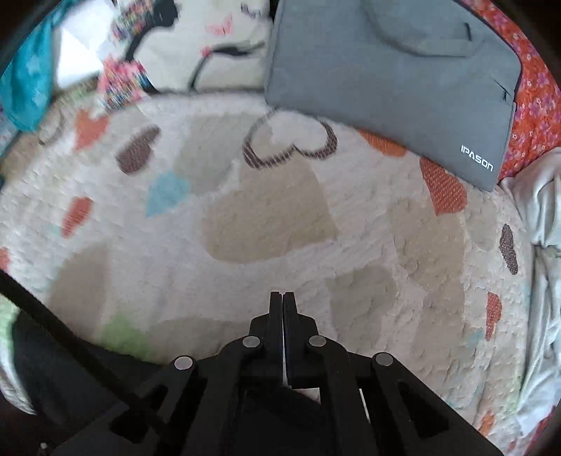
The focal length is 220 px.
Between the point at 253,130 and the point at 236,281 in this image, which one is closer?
the point at 236,281

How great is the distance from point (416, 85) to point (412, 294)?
248mm

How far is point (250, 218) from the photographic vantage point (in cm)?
18.4

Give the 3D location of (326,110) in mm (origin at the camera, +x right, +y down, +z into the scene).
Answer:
(61, -165, 229)

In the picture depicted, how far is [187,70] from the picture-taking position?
0.211 meters

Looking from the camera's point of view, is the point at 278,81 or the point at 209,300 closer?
the point at 209,300

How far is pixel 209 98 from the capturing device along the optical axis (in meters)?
0.254

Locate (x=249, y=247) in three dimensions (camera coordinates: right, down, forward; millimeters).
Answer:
(-23, 4, 173)

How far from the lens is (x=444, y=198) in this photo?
20.3 centimetres

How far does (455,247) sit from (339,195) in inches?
5.90

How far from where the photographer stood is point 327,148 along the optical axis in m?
0.218

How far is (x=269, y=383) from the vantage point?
6.3 centimetres

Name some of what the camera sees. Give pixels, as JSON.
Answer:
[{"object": "grey laptop bag", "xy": [393, 70]}]

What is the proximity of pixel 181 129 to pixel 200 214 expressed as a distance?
13.8 centimetres

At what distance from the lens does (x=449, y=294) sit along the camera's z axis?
161 millimetres

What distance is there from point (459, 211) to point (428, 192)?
55mm

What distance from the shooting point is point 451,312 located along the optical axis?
0.155 m

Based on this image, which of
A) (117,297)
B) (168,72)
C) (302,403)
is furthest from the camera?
(168,72)
